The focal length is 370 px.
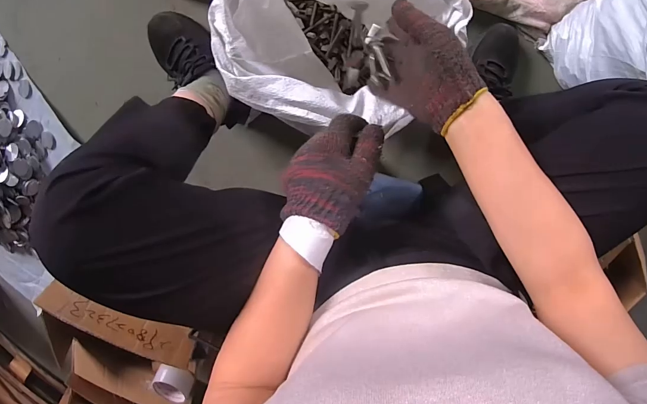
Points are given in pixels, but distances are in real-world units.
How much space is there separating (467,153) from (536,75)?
0.427 m

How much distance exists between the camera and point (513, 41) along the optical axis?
50.7 centimetres

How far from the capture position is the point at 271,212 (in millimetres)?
384

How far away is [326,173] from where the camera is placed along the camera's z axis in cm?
32.8

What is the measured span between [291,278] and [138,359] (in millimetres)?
660

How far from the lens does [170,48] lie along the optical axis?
0.516 meters

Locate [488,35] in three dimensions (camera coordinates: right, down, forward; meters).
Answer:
(0.272, -0.274, 0.514)

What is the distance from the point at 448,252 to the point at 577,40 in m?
0.470

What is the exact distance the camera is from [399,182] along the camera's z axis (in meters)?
0.507

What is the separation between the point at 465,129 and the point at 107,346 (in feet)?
2.880

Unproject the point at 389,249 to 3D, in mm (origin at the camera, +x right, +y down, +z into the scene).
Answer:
(67, 49, 370)

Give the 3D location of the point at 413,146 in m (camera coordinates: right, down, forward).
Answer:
(0.156, -0.096, 0.614)

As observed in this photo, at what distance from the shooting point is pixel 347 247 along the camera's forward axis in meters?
0.376

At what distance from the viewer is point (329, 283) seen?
1.187 feet

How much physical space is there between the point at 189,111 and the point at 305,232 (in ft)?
0.745

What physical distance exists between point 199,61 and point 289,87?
210 mm

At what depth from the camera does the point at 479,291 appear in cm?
29.9

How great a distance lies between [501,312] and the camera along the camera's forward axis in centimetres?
27.0
